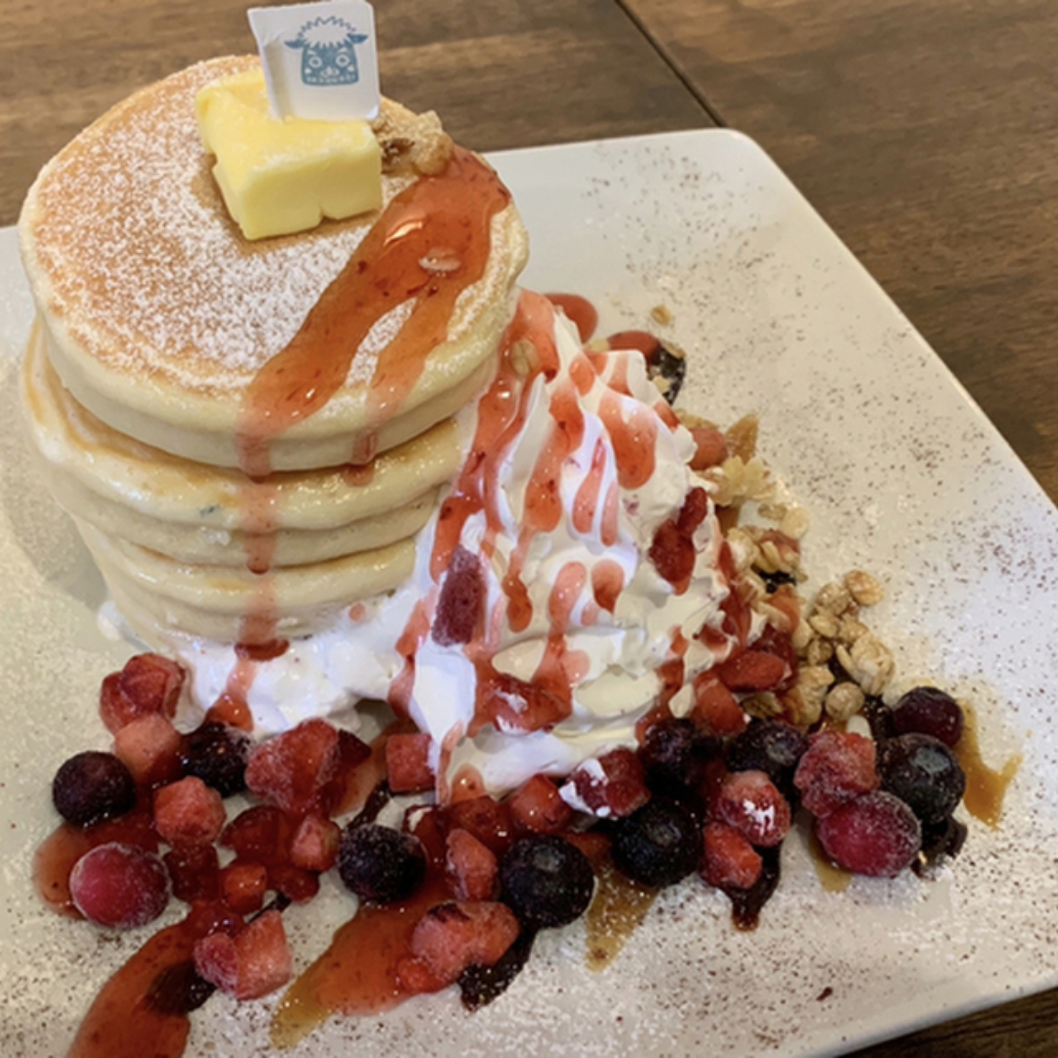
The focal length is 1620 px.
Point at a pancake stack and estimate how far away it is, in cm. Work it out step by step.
Pixel: (253, 369)
Opposite edges: (204, 637), (253, 61)
Size in pixels = √((253 − 204)² + (637 − 61)²) = 578 px
Actual size ≈ 9.5 cm
Distance = focal length × actual size ÷ size in pixels = 1620 × 9.5 ÷ 578 = 26.6 cm
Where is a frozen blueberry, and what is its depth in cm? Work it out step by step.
Pixel: (546, 881)
Opposite edges: (508, 850), (584, 911)
Size in pixels = √((584 − 508)² + (911 − 850)²) = 97 px
Actual size ≈ 1.6 cm
Distance = focal length × actual size ÷ size in pixels = 1620 × 1.6 ÷ 97 = 26.7 cm
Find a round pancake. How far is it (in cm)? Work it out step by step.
Pixel: (219, 295)
Opposite edges: (25, 210), (467, 399)
Size in pixels = √((467 − 25)² + (399 − 210)²) = 481 px
Actual size ≈ 7.9 cm
Distance = focal length × actual size ÷ size in pixels = 1620 × 7.9 ÷ 481 = 26.6 cm
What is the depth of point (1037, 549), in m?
0.317
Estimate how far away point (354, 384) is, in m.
0.256
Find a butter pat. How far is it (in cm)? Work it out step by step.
Pixel: (285, 161)
Opposite edges: (195, 111), (377, 207)
Size in pixels = √((377 − 195)² + (207 − 111)²) = 206 px
Actual size ≈ 3.4 cm
Distance = focal length × actual size ÷ size in pixels = 1620 × 3.4 ÷ 206 = 26.7 cm
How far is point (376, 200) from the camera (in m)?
0.275
